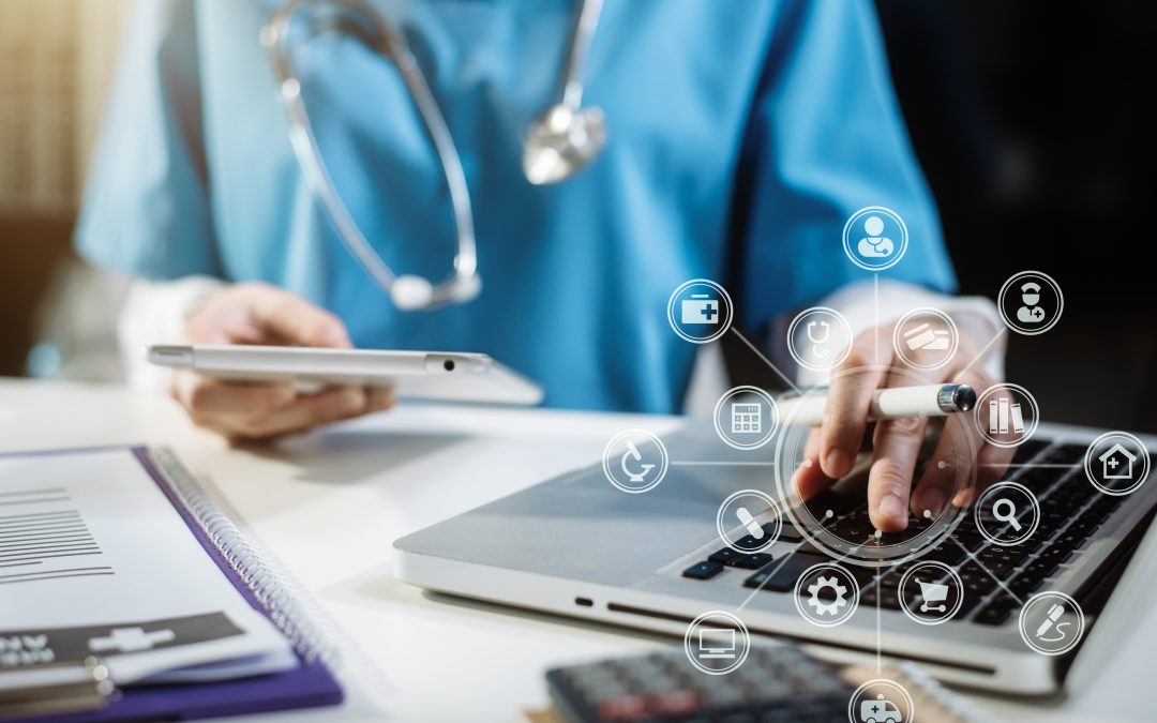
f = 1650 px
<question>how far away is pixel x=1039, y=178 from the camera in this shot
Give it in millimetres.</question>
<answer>Maybe 904 millimetres.</answer>
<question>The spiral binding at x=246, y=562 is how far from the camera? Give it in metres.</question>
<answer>Close to 0.818 metres.</answer>
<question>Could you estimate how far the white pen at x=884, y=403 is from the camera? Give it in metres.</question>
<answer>It's 0.791 metres away.</answer>
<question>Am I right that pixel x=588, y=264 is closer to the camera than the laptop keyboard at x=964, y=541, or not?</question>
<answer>no</answer>
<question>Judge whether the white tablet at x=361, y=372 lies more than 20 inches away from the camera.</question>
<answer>yes</answer>
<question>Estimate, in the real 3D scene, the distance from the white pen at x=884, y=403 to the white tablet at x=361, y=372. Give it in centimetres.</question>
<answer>They're about 32.0 centimetres apart.</answer>
